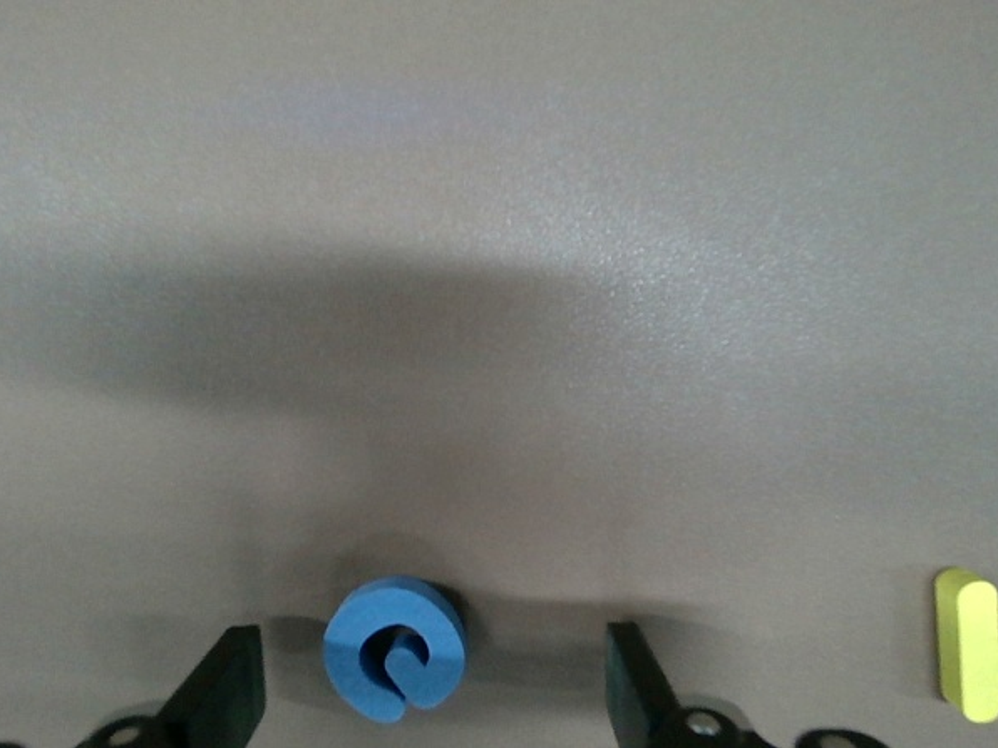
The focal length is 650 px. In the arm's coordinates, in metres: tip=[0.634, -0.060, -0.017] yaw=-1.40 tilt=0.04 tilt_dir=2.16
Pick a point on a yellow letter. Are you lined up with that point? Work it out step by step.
Yellow letter: pixel (972, 643)
Going straight down, the gripper lands at: (434, 640)
Gap right in the picture: about 0.120 m
Gap up in the picture: about 0.010 m
Picture right, in the arm's axes = (cos(yaw), sin(yaw)) = (cos(-1.40), sin(-1.40)) = (0.170, -0.985)
Picture up, in the arm's axes = (-sin(yaw), cos(yaw)) = (0.985, 0.170)
Move = gap right * picture right + gap up * picture up = 0.120 * (0.170, -0.985) + 0.010 * (0.985, 0.170) = (0.030, -0.116) m
Target = tip + move = (0.634, -0.060) + (0.030, -0.116) = (0.664, -0.176) m
Length of the move = sqrt(0.030^2 + (-0.116)^2) = 0.120 m
Lined up (within 0.02 m)? 0.120 >= 0.02, so no
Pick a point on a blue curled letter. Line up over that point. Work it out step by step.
Blue curled letter: pixel (394, 646)
Going straight down, the gripper lands at: (434, 640)
Gap right in the picture: about -0.008 m
Gap up in the picture: about 0.008 m
Picture right, in the arm's axes = (cos(yaw), sin(yaw)) = (cos(-1.40), sin(-1.40)) = (0.170, -0.985)
Picture up, in the arm's axes = (-sin(yaw), cos(yaw)) = (0.985, 0.170)
Move = gap right * picture right + gap up * picture up = -0.008 * (0.170, -0.985) + 0.008 * (0.985, 0.170) = (0.007, 0.009) m
Target = tip + move = (0.634, -0.060) + (0.007, 0.009) = (0.641, -0.051) m
Length of the move = sqrt(0.007^2 + 0.009^2) = 0.011 m
Lined up to begin with (within 0.02 m)? 0.011 < 0.02, so yes
